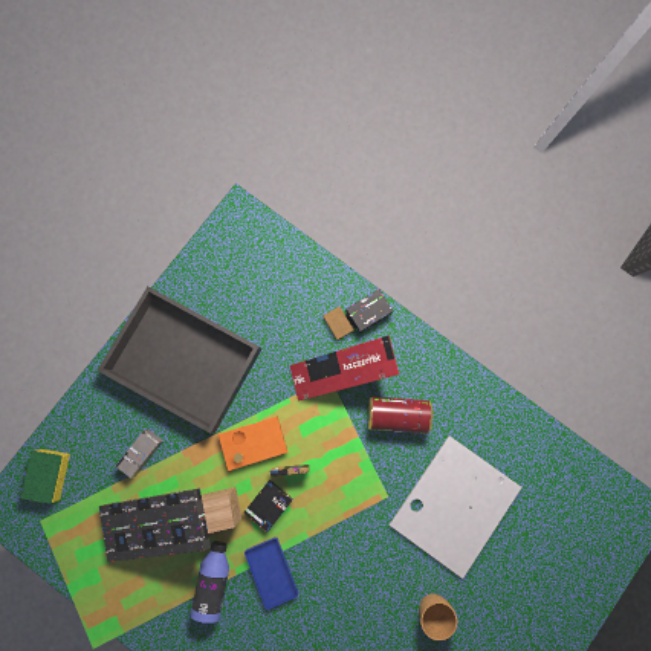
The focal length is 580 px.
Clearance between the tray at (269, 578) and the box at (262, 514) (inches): 0.7
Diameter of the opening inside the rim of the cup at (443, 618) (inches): 2.4
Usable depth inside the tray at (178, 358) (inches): 1.9
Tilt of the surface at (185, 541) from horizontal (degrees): 25
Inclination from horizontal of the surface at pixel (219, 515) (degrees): 0
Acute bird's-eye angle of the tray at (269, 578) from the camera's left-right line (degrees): 68
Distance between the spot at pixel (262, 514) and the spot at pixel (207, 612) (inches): 7.7
